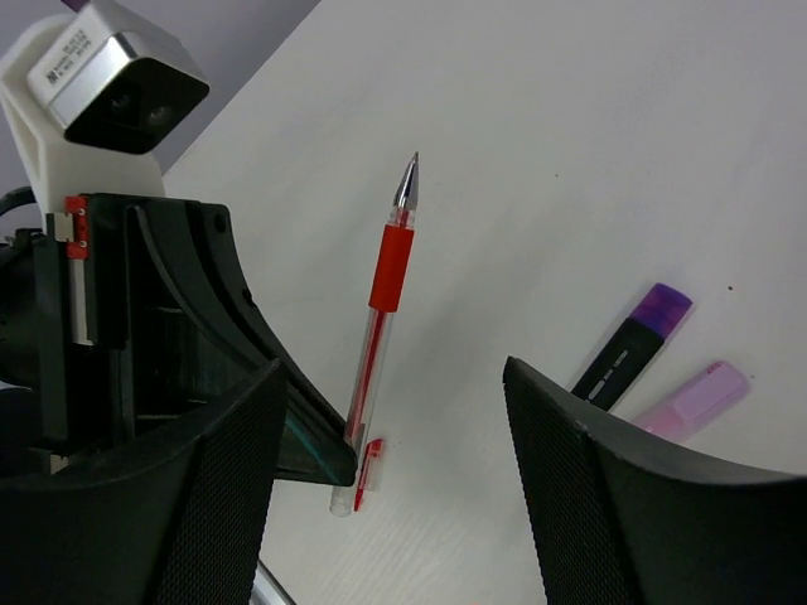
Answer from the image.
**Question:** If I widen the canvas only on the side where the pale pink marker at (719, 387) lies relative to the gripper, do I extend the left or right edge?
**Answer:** right

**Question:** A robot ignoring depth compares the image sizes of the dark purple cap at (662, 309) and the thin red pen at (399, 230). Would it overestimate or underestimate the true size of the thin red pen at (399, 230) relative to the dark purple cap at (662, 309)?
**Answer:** overestimate

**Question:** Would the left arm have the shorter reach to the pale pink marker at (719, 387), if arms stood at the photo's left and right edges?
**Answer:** no

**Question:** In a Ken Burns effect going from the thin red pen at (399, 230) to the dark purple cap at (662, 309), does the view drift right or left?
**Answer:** right

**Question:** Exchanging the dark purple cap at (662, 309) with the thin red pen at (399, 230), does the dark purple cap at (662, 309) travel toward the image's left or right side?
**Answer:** left

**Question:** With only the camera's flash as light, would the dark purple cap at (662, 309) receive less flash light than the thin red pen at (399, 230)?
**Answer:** yes

